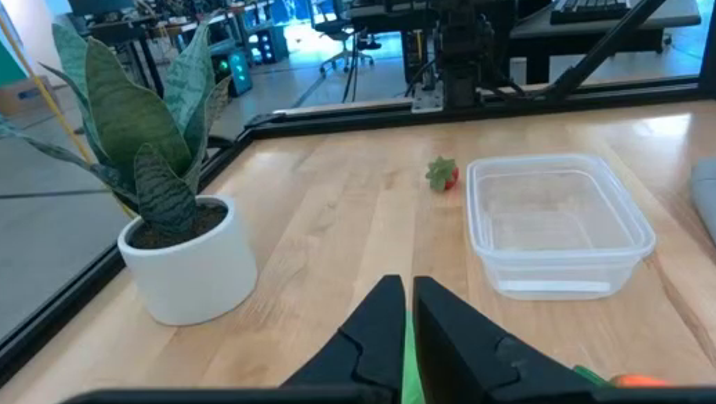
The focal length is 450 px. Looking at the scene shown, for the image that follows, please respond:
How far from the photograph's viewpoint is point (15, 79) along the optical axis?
532.2cm

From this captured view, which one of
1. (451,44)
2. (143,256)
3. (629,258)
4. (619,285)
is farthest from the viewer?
(451,44)

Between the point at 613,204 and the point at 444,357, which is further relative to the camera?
the point at 613,204

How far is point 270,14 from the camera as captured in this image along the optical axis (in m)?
5.043

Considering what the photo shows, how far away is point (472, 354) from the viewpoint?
2.61 inches

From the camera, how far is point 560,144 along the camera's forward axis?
59.1 centimetres

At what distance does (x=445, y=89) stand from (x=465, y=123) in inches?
2.55

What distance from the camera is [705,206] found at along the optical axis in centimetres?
38.3

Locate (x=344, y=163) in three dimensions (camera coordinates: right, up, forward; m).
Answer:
(-0.018, 0.054, 0.650)

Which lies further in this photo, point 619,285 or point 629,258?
point 619,285

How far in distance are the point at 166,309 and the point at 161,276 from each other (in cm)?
3.6

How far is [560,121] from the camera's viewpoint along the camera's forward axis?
2.181ft

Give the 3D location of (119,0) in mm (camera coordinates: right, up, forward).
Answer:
(-2070, 1745, 3991)

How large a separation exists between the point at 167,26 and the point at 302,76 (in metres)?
1.432

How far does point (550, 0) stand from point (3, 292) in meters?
2.758

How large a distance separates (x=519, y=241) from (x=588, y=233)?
6.3 cm

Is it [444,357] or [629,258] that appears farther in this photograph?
[629,258]

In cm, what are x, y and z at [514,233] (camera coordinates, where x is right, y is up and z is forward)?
(14.9, -3.0, 41.8)

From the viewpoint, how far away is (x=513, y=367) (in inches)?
2.43

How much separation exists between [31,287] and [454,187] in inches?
100.46

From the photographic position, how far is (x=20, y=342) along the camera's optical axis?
0.365 metres

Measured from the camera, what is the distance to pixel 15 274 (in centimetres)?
243.8

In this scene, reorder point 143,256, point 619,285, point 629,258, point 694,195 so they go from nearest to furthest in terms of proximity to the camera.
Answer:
point 629,258 → point 619,285 → point 143,256 → point 694,195
